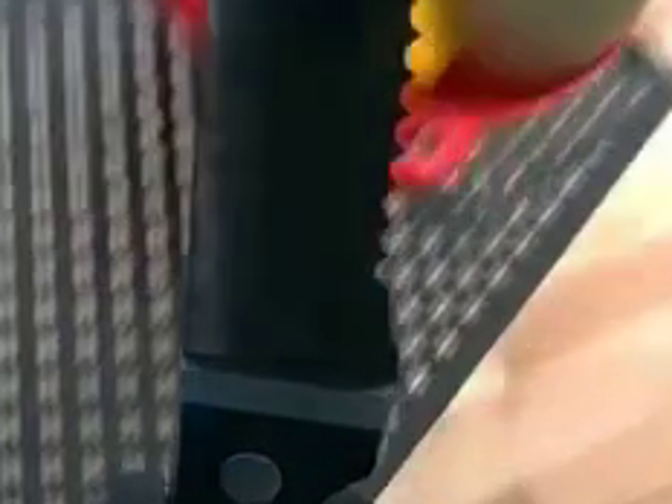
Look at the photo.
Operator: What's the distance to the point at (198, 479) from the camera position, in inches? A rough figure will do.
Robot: 3 inches.
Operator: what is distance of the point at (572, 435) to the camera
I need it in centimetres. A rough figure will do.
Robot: 50 centimetres.
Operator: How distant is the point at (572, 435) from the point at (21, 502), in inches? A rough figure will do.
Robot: 13 inches.
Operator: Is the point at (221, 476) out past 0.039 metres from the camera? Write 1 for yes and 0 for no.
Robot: 1
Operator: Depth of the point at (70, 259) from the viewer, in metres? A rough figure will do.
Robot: 0.27 metres.
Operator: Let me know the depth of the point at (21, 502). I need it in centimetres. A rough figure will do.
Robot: 24 centimetres.
